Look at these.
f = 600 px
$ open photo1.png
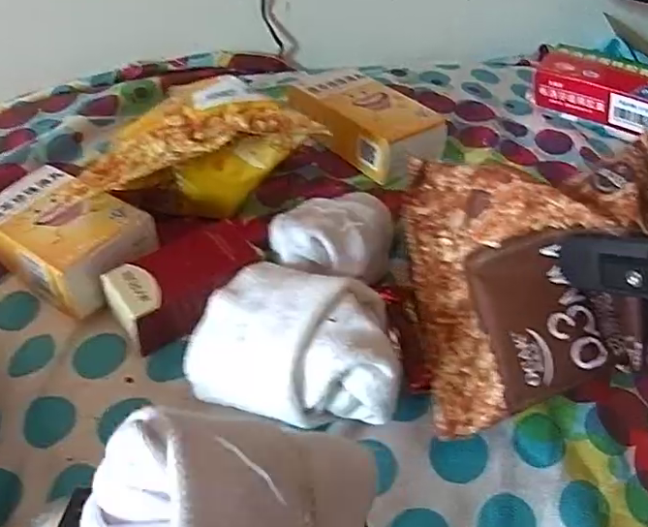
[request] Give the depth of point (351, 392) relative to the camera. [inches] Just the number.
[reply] 7.8
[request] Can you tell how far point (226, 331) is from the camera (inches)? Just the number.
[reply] 8.3
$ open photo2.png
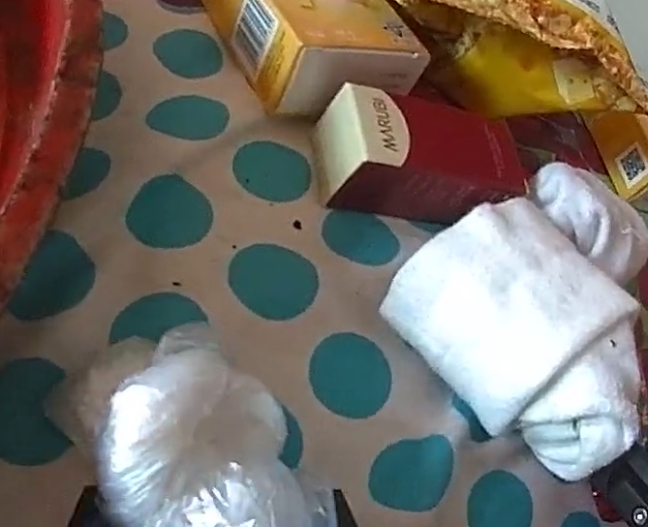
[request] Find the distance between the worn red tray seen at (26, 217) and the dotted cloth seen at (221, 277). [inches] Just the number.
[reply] 2.4
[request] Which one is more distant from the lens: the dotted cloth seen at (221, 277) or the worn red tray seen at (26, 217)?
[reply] dotted cloth
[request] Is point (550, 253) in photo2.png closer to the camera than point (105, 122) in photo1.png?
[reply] yes
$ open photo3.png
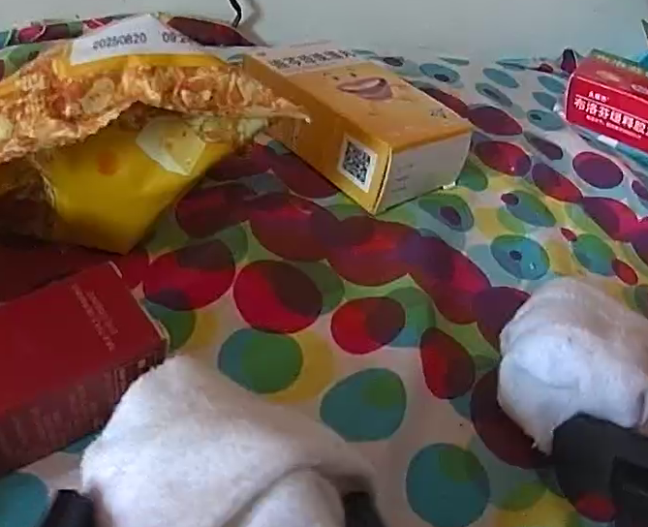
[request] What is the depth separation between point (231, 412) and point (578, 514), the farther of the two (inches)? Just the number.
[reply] 1.6
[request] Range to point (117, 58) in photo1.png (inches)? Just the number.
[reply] 15.8
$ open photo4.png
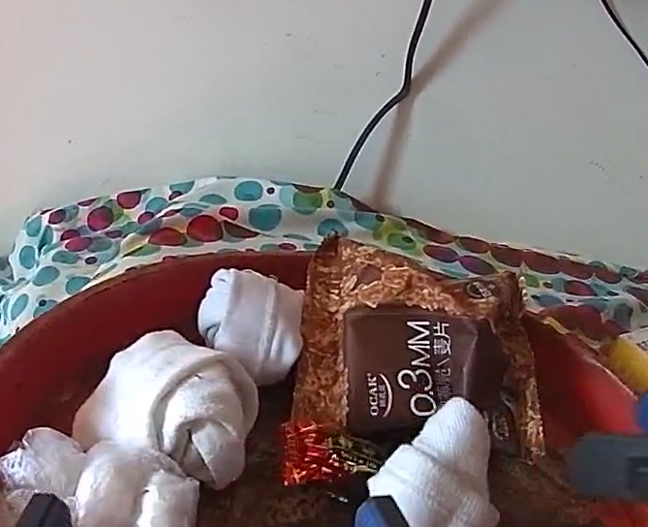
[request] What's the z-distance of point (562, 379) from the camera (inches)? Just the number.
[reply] 12.3
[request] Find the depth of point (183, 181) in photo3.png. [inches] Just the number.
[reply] 6.1
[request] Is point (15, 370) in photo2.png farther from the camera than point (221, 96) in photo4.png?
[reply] no
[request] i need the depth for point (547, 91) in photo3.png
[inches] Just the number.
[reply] 14.2
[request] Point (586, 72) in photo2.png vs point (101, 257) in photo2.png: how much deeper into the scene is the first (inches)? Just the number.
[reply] 1.9
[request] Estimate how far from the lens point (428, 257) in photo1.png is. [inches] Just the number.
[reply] 9.3
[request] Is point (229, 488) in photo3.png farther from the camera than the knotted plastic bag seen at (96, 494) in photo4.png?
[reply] no
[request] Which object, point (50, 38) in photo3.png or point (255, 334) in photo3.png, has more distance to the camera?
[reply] point (50, 38) in photo3.png
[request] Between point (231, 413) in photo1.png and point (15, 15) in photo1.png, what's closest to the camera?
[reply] point (231, 413) in photo1.png
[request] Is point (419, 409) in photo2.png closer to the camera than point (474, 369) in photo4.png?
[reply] yes
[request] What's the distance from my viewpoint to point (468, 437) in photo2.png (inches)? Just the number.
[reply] 6.3
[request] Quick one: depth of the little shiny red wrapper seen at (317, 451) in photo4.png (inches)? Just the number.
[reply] 9.1
